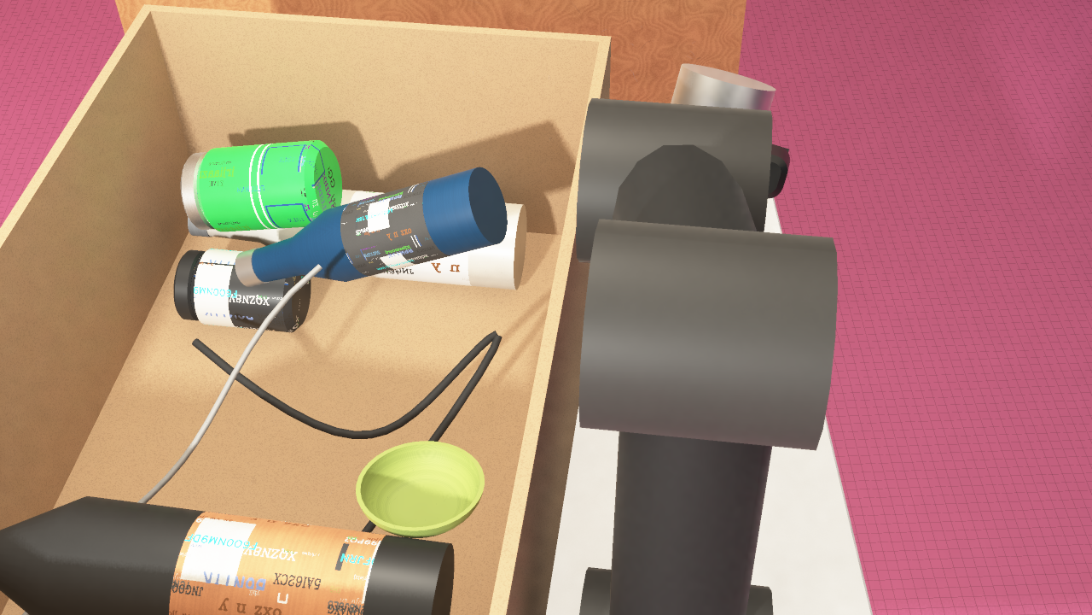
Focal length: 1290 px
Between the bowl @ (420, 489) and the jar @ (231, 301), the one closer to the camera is the bowl.
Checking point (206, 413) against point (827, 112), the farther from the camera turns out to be point (827, 112).
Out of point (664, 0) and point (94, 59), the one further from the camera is point (94, 59).
